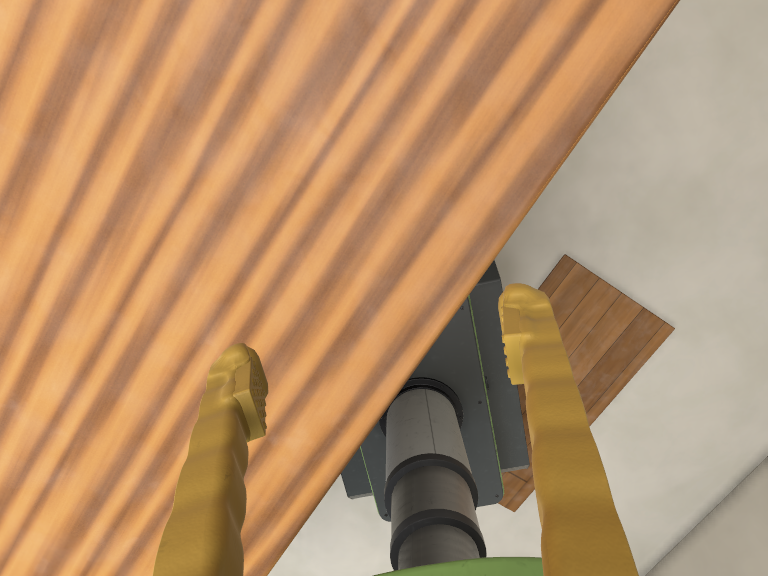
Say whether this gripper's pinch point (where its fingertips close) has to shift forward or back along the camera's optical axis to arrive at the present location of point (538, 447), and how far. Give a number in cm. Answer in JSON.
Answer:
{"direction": "back", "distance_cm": 8.9}

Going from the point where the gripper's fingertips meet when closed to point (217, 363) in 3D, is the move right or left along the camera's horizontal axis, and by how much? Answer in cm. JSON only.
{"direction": "left", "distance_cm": 6.1}

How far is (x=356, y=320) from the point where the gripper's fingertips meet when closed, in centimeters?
22.1

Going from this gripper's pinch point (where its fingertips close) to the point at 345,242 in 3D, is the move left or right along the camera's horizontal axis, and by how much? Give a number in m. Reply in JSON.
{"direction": "left", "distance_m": 0.033}

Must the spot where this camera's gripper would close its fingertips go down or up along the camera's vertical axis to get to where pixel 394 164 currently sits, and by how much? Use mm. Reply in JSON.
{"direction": "up", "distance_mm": 126}

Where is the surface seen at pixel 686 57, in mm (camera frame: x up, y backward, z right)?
(551, -1001, 723)

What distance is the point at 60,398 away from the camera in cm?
41.2

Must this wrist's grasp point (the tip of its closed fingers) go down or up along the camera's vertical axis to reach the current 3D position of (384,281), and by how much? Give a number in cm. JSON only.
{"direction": "up", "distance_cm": 2.8}

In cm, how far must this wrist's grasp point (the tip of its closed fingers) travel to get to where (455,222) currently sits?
22.1

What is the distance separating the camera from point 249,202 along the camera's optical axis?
36.2cm

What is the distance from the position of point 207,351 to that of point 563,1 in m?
0.423

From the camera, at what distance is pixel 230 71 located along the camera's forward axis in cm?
33.4

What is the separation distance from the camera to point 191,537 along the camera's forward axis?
8.0cm

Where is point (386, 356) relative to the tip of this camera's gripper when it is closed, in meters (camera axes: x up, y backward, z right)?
(-0.044, -0.230, 0.004)

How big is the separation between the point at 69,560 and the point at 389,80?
60.3 cm

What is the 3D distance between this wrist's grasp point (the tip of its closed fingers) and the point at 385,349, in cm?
23.1

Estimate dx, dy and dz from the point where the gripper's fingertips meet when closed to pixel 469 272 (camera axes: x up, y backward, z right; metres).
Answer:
(0.036, -0.208, 0.079)

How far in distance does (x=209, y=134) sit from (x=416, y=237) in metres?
0.193

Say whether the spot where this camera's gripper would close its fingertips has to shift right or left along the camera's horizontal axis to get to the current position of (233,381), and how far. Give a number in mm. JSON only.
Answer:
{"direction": "left", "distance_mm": 50}

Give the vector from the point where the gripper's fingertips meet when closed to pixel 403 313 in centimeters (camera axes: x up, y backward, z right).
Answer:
(-0.2, -21.8, 2.0)
